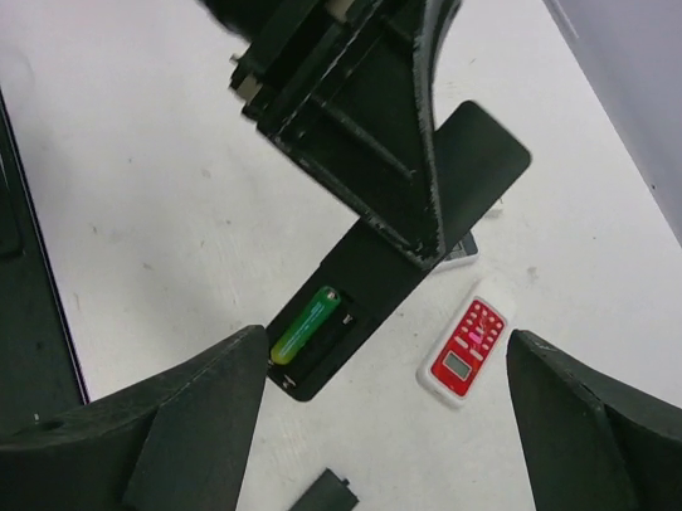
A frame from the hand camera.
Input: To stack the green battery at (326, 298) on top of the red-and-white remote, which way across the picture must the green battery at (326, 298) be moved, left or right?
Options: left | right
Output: right
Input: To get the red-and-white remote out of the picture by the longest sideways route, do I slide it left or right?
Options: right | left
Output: left
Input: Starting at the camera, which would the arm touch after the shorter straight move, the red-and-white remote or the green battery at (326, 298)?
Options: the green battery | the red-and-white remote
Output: the green battery
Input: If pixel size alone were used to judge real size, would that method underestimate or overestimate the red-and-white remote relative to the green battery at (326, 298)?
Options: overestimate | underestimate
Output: underestimate
